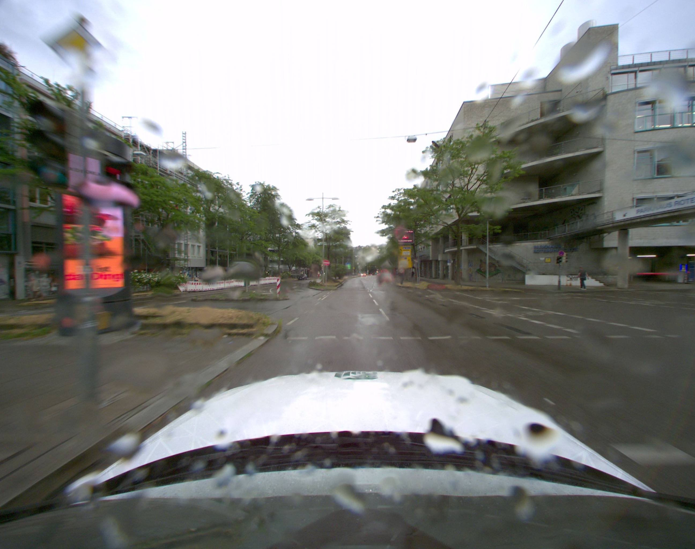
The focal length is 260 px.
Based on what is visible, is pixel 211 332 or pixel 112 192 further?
pixel 211 332

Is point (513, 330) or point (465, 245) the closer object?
point (513, 330)

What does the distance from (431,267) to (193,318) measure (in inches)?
2446

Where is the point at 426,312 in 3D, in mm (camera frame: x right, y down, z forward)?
(2965, 1546, 10424)

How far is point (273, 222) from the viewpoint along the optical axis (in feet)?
179

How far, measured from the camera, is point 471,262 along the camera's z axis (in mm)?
36241

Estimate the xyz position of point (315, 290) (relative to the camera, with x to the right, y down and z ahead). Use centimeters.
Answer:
(-361, 173, 2584)

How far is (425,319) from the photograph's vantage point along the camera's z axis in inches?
348

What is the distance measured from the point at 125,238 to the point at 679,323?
1581 cm

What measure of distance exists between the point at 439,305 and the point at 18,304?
24.9 m

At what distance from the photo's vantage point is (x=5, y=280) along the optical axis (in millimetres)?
17844

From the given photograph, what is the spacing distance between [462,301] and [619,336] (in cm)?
878

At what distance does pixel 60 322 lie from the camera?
633 centimetres

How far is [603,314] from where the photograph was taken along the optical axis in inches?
358

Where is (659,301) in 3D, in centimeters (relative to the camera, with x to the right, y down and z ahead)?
(1493, 139, 1263)

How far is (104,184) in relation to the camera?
3040mm

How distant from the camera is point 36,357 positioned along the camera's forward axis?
4.87 m

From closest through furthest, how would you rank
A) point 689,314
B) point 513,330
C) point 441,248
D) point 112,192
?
point 112,192, point 513,330, point 689,314, point 441,248

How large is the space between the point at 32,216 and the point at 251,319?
24750 mm

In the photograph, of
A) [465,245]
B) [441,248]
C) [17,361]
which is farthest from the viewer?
[441,248]

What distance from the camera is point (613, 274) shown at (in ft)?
79.6

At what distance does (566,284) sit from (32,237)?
1752 inches

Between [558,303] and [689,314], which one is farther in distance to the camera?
[558,303]
